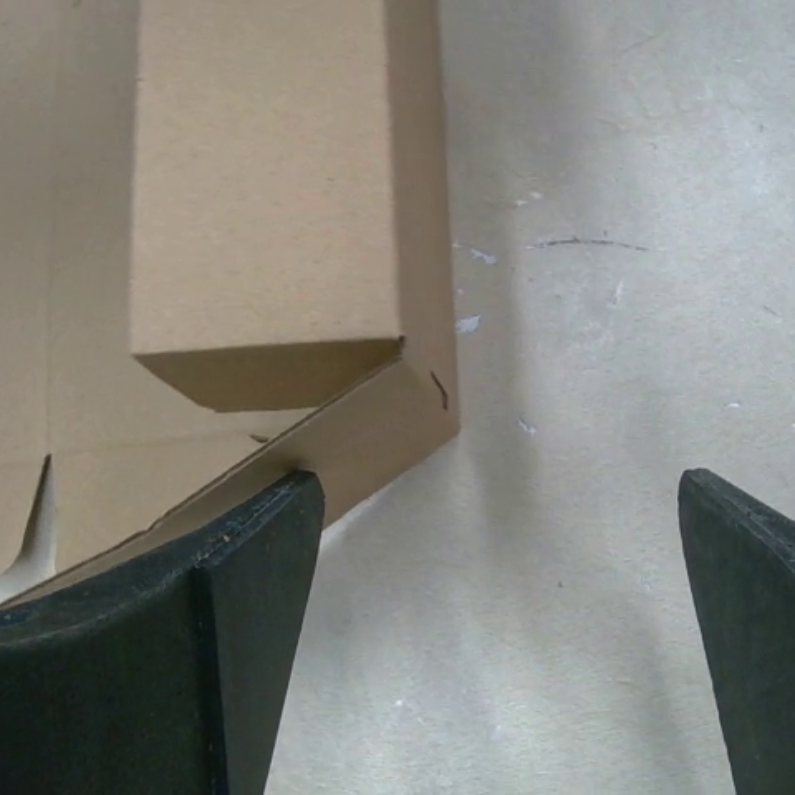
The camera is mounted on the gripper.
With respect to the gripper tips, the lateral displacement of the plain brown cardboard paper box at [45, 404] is 6.2 in left.
